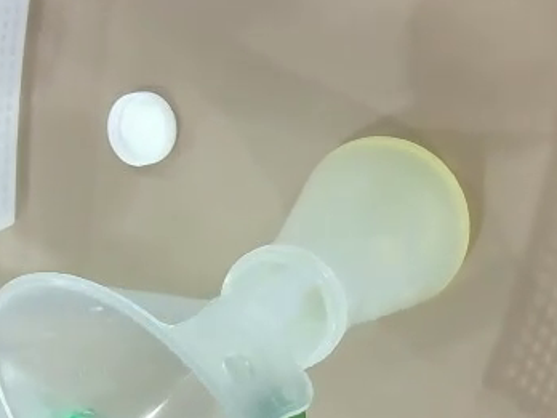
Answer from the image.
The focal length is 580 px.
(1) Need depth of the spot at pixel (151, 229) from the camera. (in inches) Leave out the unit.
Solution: 16.9
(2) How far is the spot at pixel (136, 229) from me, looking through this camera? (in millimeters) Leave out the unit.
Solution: 435
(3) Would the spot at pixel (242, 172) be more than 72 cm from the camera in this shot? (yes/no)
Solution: No.
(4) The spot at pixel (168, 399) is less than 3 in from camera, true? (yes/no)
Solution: No.
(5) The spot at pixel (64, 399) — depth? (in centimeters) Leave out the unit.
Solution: 16.1
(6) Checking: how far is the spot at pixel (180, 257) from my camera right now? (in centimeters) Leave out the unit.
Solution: 42.3
